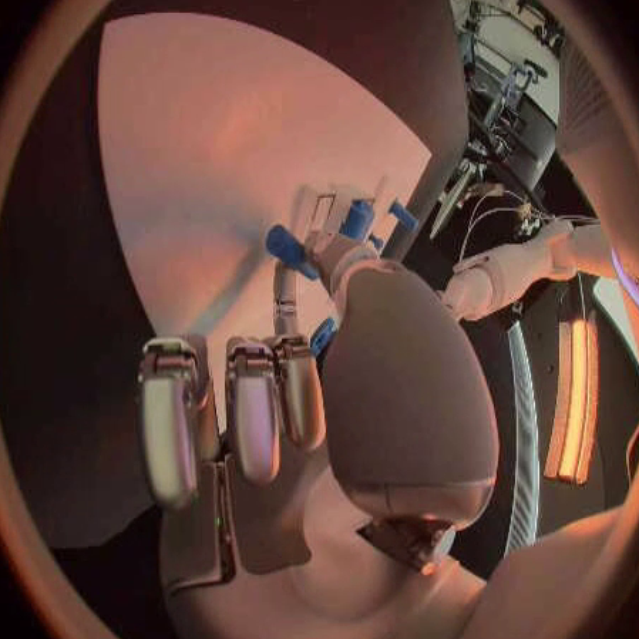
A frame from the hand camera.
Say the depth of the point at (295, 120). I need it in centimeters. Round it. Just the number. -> 8
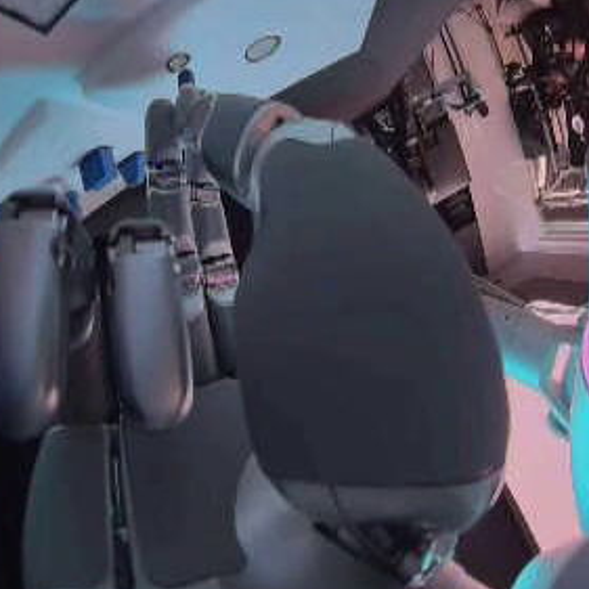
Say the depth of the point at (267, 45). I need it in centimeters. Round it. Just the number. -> 13
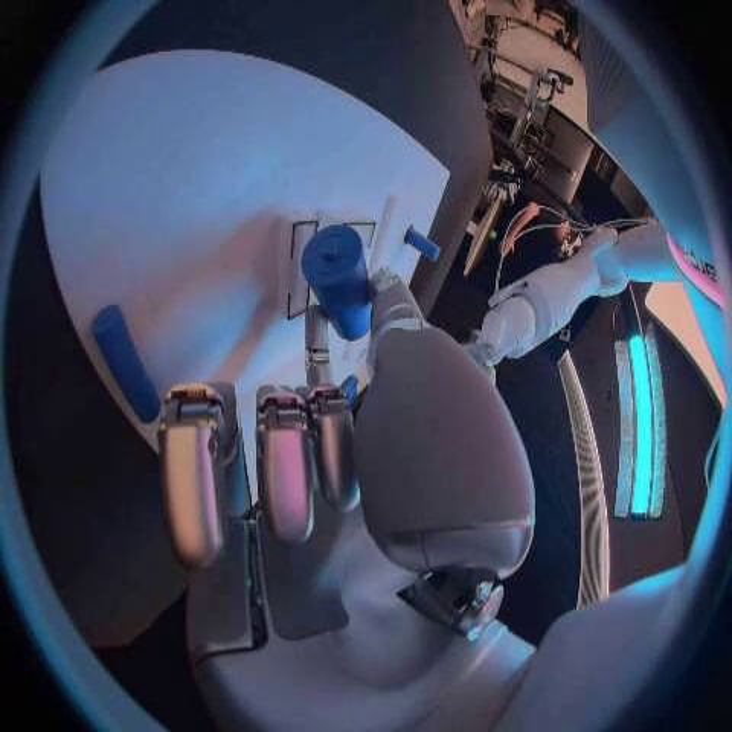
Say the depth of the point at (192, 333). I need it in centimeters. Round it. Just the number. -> 9
